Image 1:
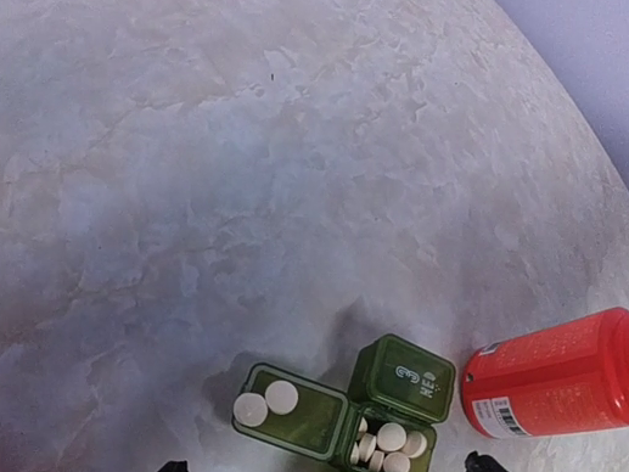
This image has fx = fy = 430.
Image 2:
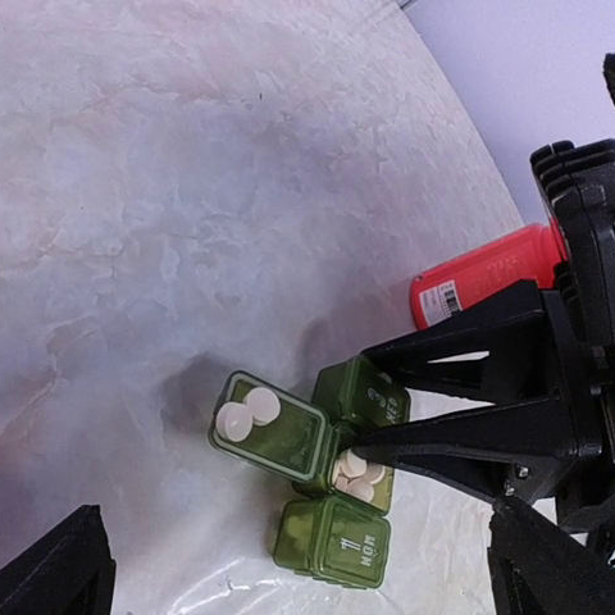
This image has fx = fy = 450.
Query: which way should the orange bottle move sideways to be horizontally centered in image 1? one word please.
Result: left
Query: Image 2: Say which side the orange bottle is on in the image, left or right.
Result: right
